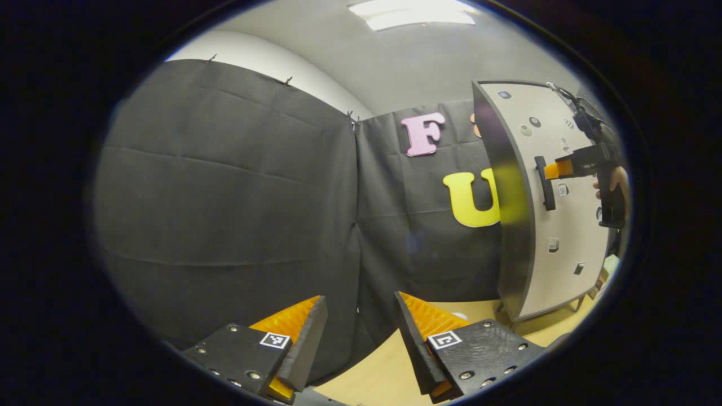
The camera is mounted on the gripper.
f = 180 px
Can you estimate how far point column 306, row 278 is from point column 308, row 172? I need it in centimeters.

53.9 centimeters

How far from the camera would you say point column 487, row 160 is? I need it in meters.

0.723 meters

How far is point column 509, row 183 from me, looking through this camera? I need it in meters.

0.383 meters

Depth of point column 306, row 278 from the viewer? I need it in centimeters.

68.0 centimeters

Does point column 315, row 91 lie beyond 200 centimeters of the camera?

no

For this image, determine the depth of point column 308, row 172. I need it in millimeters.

808 millimeters

